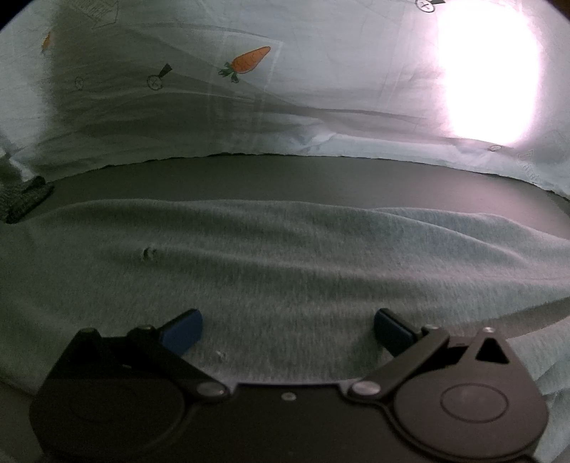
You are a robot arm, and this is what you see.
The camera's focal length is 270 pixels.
Between the point at <475, 342> and the pale garment at pixel <271, 256>, the one closer to the camera is the point at <475, 342>.
Depth-wise, of the sheet at pixel <249, 107> and the point at <86, 240>, the nearer is the point at <86, 240>.
The estimated depth of the point at <136, 48> from the camera is 0.280 metres.
The point at <310, 58> sits 0.295 metres from the camera.
The point at <269, 110> lies at roughly 0.352 metres from the camera.
From the lens, the point at <318, 321> is about 0.165 metres away.
In camera coordinates, the point at <410, 306> has a depth of 0.171 metres.
